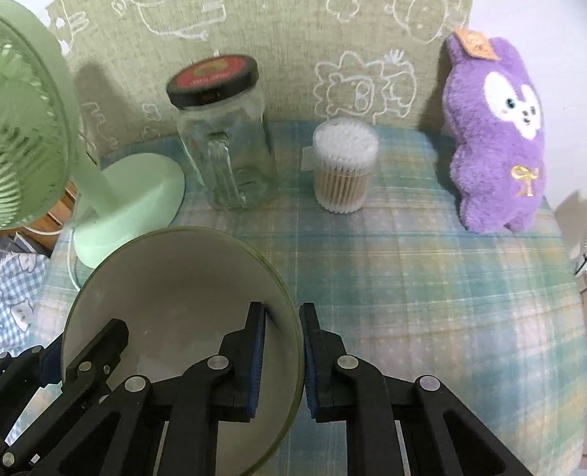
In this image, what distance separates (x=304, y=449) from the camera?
15.3 cm

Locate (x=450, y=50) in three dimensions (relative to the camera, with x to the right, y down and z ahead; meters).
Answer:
(0.167, -0.195, 0.190)

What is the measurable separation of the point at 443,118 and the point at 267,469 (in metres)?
0.426

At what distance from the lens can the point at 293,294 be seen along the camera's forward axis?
220 mm

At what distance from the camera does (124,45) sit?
0.205m

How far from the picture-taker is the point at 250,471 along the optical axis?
6.7 centimetres

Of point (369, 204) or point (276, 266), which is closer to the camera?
point (276, 266)

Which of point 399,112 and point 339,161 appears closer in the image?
point 339,161

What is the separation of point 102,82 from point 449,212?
0.456m

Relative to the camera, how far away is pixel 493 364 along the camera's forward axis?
16.9 cm

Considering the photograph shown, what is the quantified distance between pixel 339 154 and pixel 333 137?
0.059 ft

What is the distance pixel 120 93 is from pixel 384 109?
345 mm

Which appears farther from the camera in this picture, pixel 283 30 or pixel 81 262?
pixel 81 262

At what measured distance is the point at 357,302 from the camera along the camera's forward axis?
0.213 m

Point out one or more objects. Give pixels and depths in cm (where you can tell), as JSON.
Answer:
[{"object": "bowl", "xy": [178, 293], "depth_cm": 14.9}, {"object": "purple plush rabbit", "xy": [499, 133]}, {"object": "lidded glass jar", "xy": [221, 146]}]

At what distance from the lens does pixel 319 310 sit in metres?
0.212

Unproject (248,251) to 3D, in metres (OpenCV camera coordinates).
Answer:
(-0.019, 0.006, 0.114)

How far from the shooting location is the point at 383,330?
0.199m
